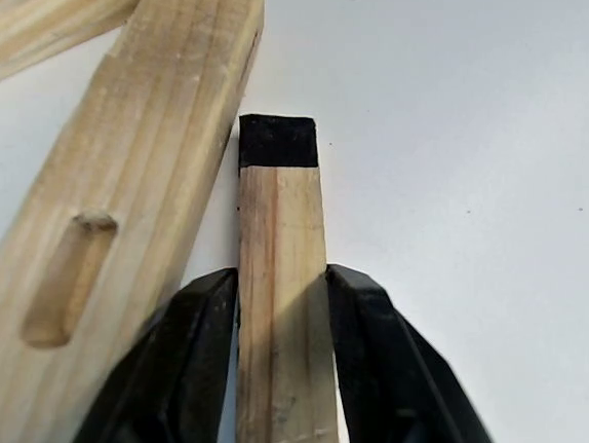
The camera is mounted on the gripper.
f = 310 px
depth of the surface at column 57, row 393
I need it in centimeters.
6.7 cm.
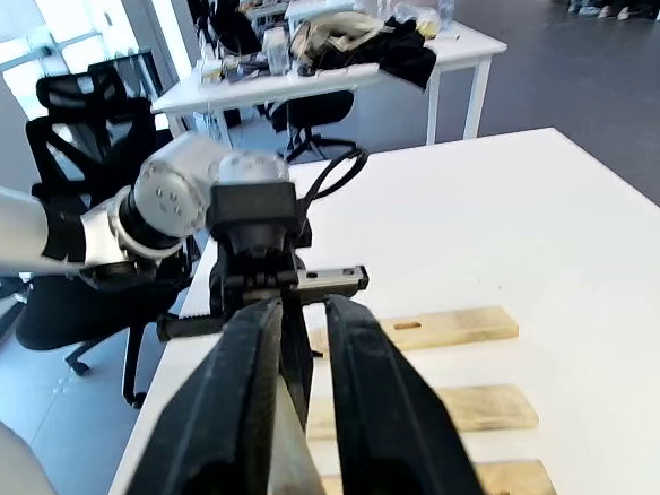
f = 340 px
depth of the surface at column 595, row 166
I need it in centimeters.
60.1 cm.
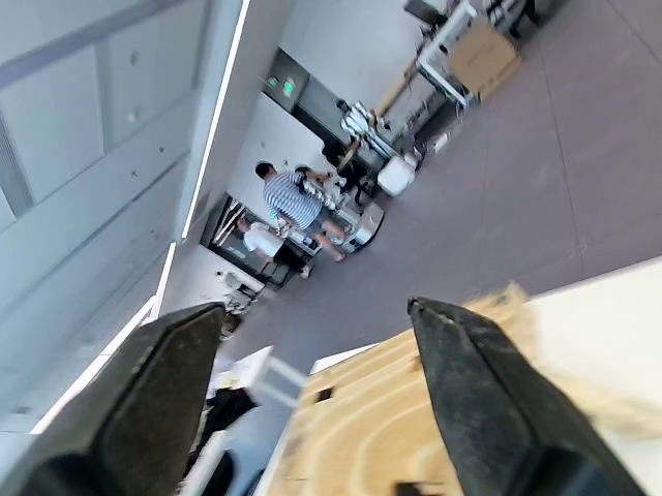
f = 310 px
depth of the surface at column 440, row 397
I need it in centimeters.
7.9 cm.
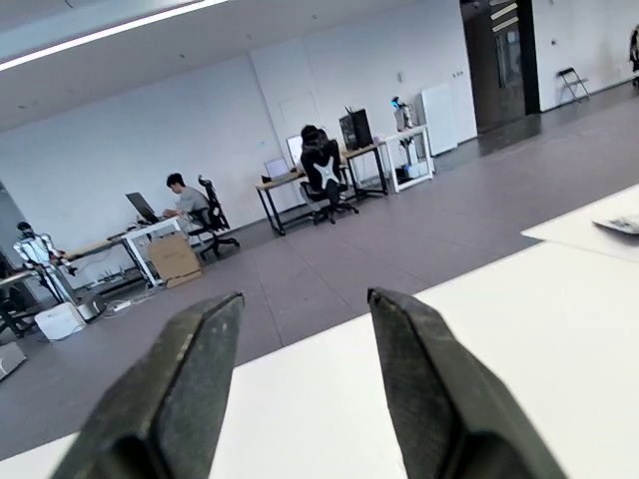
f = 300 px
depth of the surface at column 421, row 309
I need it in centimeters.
7.7 cm.
